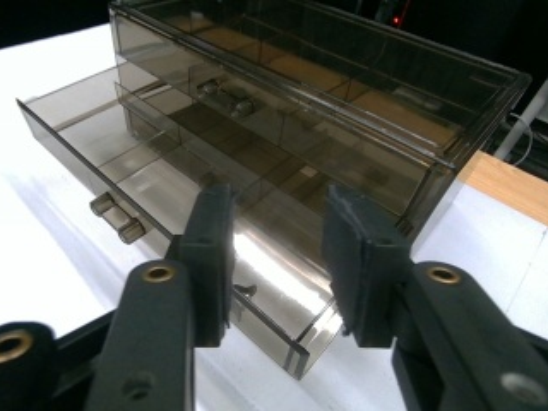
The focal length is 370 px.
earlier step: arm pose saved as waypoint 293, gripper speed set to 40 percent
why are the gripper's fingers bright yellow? they're not, they're black
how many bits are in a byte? eight bits
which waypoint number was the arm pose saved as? waypoint 293
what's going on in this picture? a black gripper is in front of a see-through smoky plastic drawer box on a white surface, with a drawer pulled open.
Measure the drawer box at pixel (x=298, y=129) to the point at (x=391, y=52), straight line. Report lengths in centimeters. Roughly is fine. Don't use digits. Twelve centimetres
